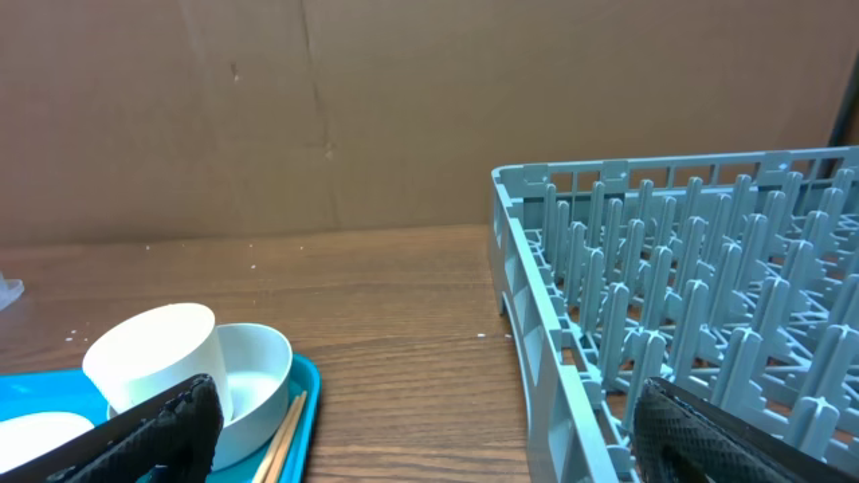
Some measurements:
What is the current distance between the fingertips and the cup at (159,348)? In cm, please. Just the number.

24.4

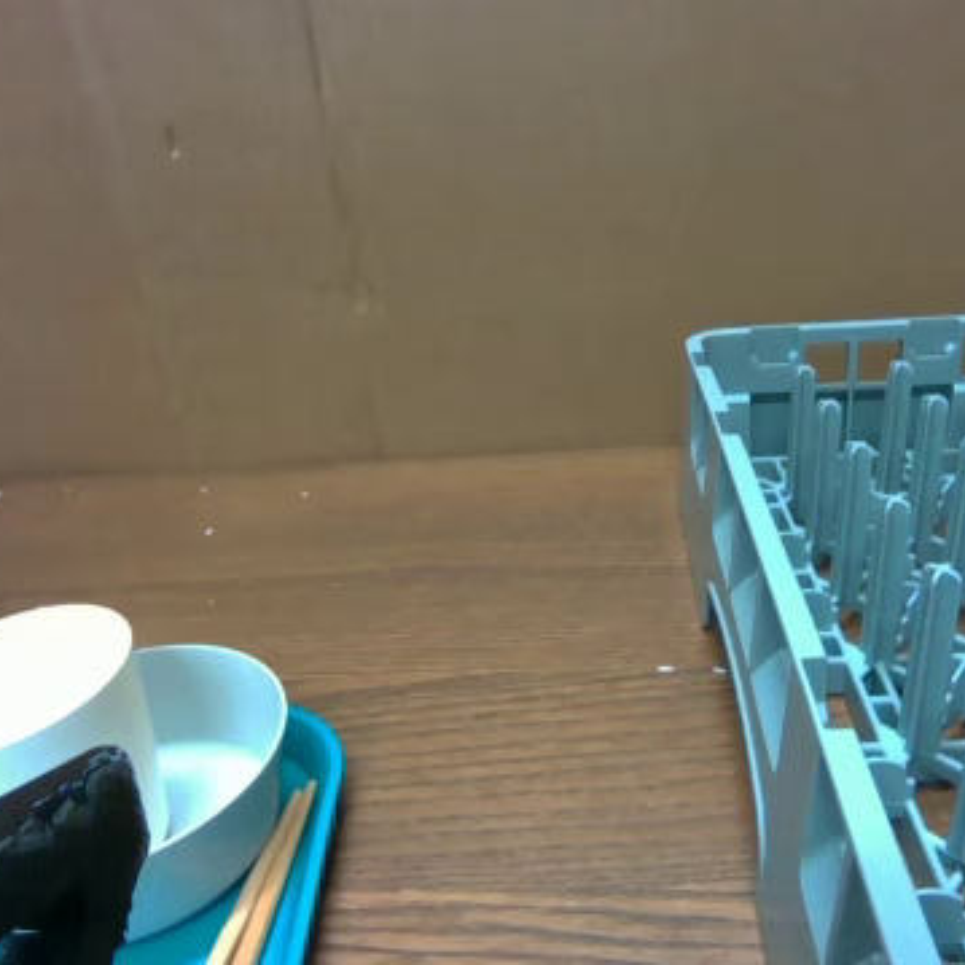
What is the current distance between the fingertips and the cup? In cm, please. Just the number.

24.4

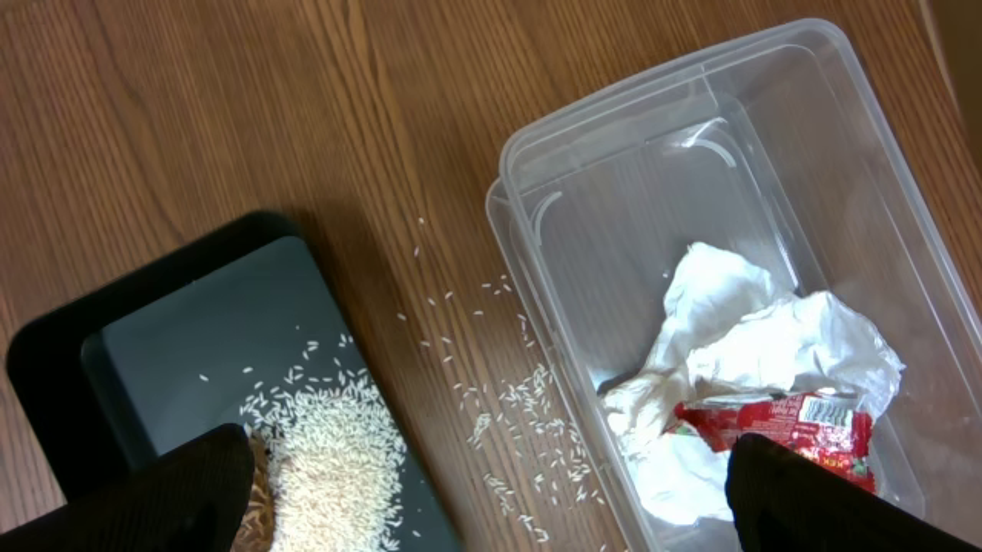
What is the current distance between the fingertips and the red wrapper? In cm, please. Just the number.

28.0

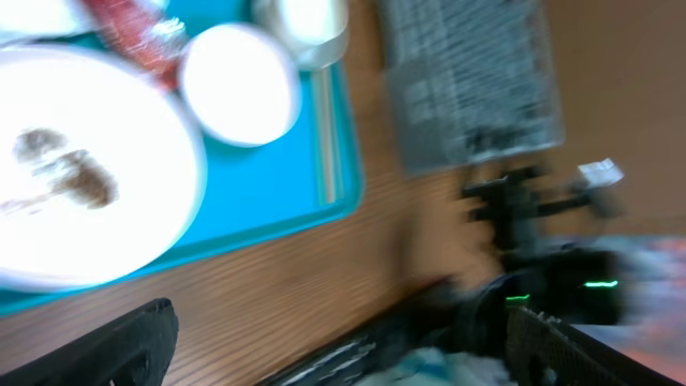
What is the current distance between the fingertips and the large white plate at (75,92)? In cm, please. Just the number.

30.9

